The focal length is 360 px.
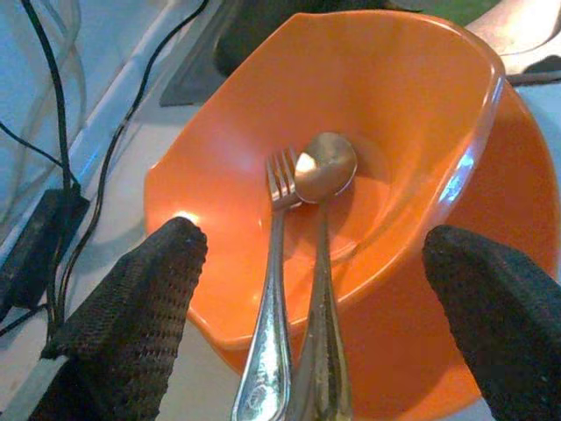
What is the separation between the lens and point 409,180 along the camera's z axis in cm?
17.1

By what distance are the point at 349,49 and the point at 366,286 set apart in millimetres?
148

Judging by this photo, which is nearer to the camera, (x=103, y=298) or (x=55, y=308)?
(x=103, y=298)

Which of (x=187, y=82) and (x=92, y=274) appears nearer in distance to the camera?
(x=92, y=274)

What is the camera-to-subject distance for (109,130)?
1.484 ft

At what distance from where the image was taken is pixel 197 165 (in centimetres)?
23.8

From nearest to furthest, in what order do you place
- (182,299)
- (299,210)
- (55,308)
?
(182,299), (299,210), (55,308)

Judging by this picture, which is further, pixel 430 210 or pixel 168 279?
pixel 430 210

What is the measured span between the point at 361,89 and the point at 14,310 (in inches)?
16.02

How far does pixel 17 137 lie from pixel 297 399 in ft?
1.385

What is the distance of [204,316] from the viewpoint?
15.0 centimetres

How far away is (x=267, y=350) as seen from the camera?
0.111 metres

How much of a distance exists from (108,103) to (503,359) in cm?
49.6

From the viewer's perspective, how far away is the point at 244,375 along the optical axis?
109 mm

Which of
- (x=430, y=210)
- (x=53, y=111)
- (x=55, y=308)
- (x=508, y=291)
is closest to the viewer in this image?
(x=508, y=291)

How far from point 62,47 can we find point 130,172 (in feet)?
0.540

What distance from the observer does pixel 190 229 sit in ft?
0.314

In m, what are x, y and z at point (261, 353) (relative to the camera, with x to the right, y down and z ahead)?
(-0.006, 0.045, 0.111)

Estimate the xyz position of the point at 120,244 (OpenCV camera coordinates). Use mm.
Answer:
(-155, 33, 340)

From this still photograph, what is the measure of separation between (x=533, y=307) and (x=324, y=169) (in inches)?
5.77

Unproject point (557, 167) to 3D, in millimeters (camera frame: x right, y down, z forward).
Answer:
(125, -19, 158)

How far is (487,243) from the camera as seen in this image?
0.259 ft

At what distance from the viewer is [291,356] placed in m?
0.114
